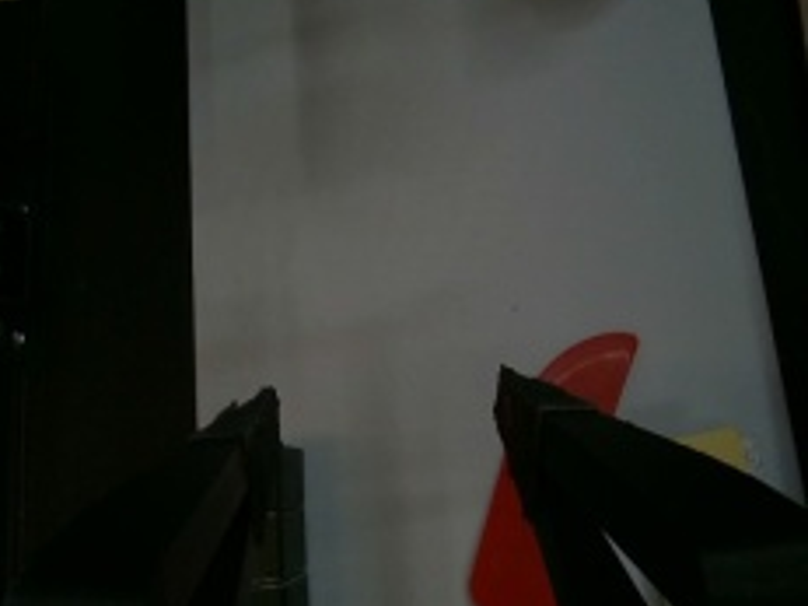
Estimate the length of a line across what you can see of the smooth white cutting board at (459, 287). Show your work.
Actual span ≈ 28.2 cm
Opposite edges: (202, 336), (749, 233)
Span in the image = √((749 − 202)² + (336 − 233)²) = 557 px
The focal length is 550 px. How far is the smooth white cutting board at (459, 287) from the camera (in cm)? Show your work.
Depth = focal length × actual span / span in the image = 550 × 28.2 / 557 = 27.8 cm
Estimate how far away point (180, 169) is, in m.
0.325
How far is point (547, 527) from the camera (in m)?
0.120
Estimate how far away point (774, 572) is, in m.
0.072
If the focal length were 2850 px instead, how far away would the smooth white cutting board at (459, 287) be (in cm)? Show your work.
Depth = focal length × actual span / span in the image = 2850 × 28.2 / 557 = 144.3 cm
